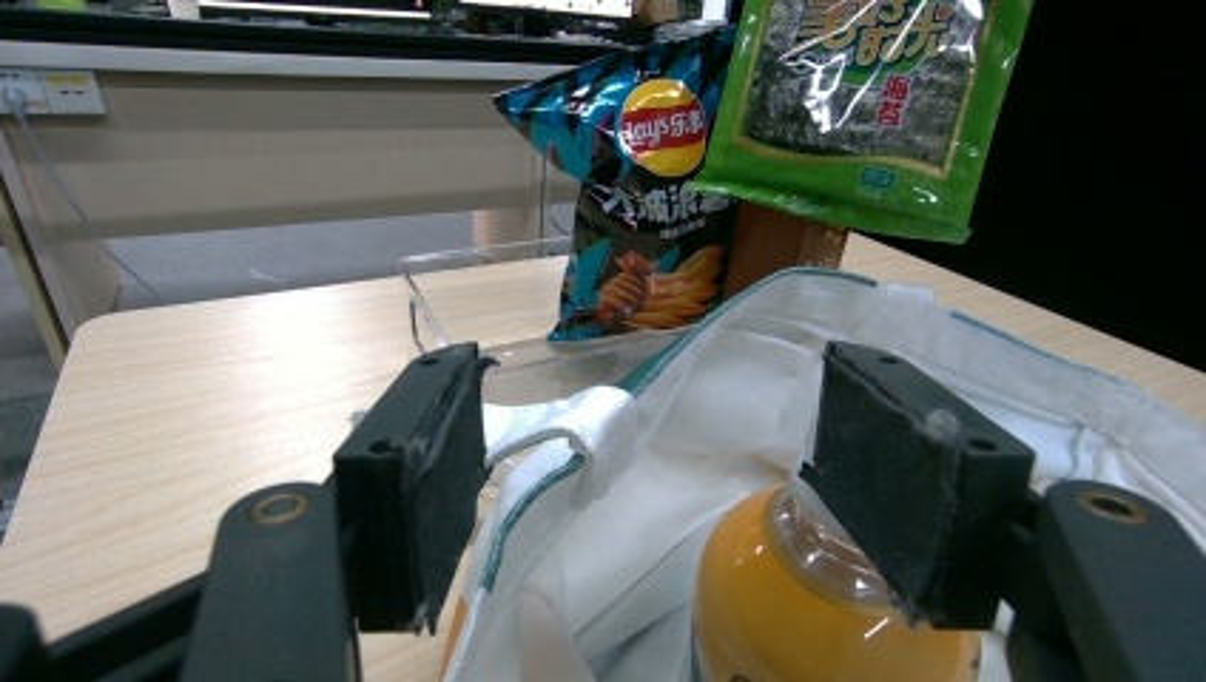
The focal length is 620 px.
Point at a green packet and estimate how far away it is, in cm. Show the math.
Location: (868, 78)
Edge pixels: (731, 59), (992, 128)
Apparent span = √((992 − 731)² + (128 − 59)²) = 270 px
Physical span ≈ 12.7 cm
Distance = focal length × physical span / apparent span = 620 × 12.7 / 270 = 29.2 cm
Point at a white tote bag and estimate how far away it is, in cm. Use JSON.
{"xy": [610, 478], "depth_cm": 16.9}
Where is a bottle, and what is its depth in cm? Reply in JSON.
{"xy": [797, 618], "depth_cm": 12.2}
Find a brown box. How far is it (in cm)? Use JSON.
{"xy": [780, 240], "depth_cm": 36.6}
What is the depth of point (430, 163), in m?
1.618
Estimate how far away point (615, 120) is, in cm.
36.5
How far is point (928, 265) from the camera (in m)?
0.702
